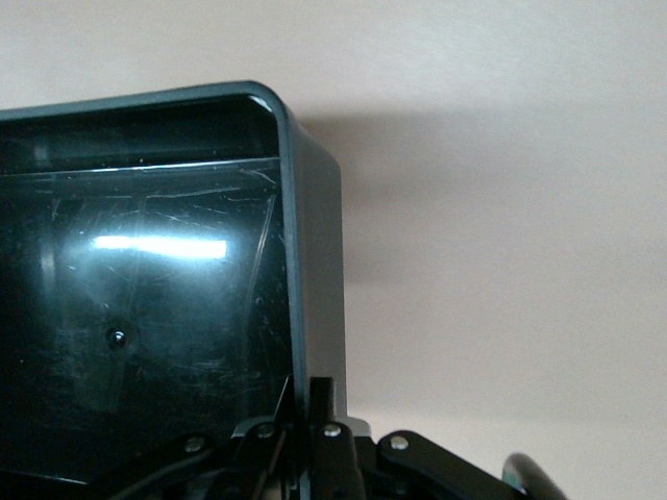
Which is nearer to us in this shot, pixel <399, 351> or the glossy black tray at pixel <157, 271>?
=> the glossy black tray at pixel <157, 271>
is pixel <496, 236> closer than 5 inches to the camera
True or false?
=> false
If you measured from the camera, would pixel <74, 159> or pixel <607, 101> be closer?
=> pixel <74, 159>
